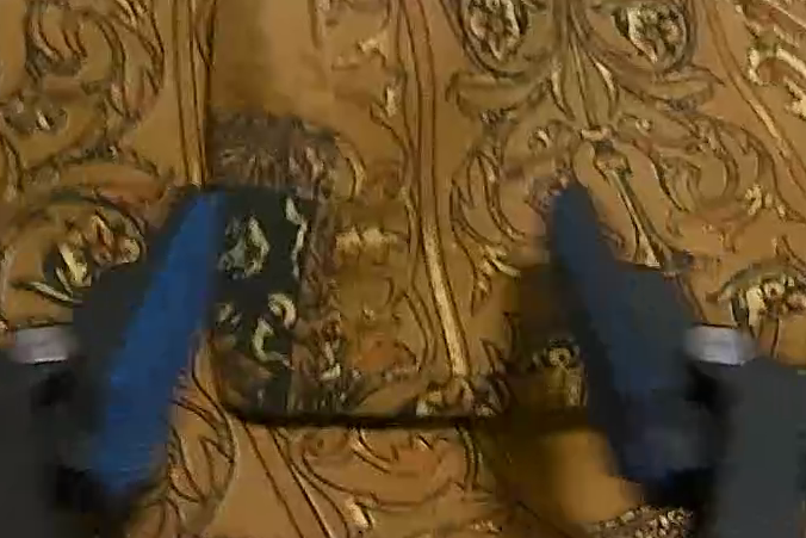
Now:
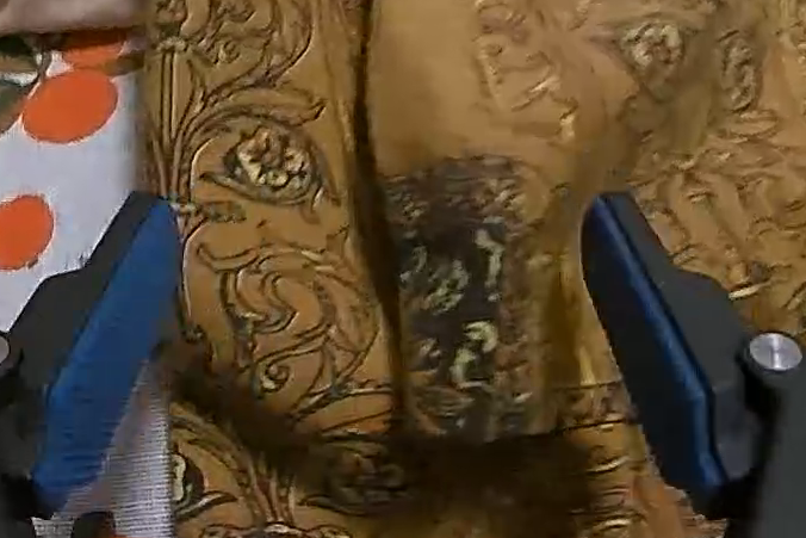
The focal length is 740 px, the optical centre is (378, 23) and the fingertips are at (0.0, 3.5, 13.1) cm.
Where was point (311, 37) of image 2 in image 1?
[162, 86]
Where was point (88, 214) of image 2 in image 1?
out of view
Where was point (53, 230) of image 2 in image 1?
out of view
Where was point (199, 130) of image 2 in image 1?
[12, 223]
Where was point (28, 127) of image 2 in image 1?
out of view
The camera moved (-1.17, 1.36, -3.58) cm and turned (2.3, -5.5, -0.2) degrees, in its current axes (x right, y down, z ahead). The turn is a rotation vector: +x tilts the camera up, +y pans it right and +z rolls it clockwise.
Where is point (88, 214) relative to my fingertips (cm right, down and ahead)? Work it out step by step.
Match in image 1: out of view, so can't triangulate
Depth by eye ≈ 15.7 cm
Right of the camera ≈ -6.7 cm
Down from the camera ≈ 4.4 cm
Offset = (right, down, depth) − fingertips = (-6.7, 4.4, 15.7) − (0.0, 3.5, 13.1) = (-6.7, 0.9, 2.6) cm
Between the fingers? no
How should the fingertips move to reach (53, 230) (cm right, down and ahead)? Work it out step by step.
Match in image 1: out of view, so can't triangulate
Depth by eye ≈ 15.3 cm
Right of the camera ≈ -7.5 cm
Down from the camera ≈ 4.8 cm
Offset = (right, down, depth) − fingertips = (-7.5, 4.8, 15.3) − (0.0, 3.5, 13.1) = (-7.5, 1.3, 2.2) cm
Between the fingers? no
